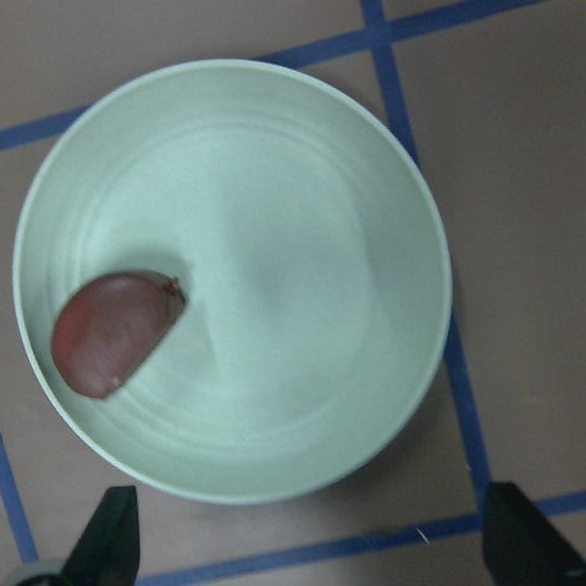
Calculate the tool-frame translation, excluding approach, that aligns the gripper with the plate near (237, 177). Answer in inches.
Left by 1.0in; up by 4.0in
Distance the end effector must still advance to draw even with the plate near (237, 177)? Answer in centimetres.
11.9cm
